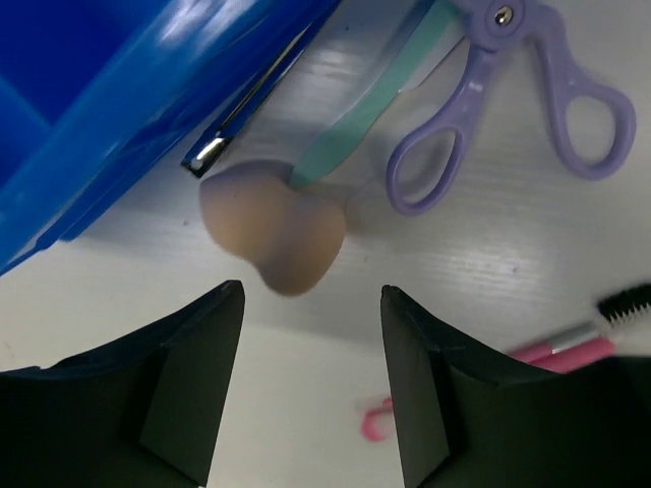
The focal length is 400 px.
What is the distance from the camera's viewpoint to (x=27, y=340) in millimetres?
216

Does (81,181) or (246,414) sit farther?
(246,414)

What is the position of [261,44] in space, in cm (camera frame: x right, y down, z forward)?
(-1.9, -6.2, 12.0)

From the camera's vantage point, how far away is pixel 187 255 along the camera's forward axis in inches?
7.05

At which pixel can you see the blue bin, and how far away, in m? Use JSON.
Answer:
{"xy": [112, 102], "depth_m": 0.077}

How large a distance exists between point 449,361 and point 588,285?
123mm

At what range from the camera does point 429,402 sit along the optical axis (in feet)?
0.255

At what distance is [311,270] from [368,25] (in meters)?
0.084

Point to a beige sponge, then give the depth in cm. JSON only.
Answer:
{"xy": [273, 229], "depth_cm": 14.0}

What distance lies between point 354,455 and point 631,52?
0.224 m

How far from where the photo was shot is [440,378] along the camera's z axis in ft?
0.234

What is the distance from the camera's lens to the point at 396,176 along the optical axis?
14.7 cm

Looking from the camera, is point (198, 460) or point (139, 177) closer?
point (198, 460)

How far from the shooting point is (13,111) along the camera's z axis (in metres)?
0.152

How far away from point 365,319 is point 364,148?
0.258ft

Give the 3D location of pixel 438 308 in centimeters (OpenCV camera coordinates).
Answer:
(5.0, 2.7, 17.7)

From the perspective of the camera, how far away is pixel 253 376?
0.209m

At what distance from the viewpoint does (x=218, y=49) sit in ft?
0.237
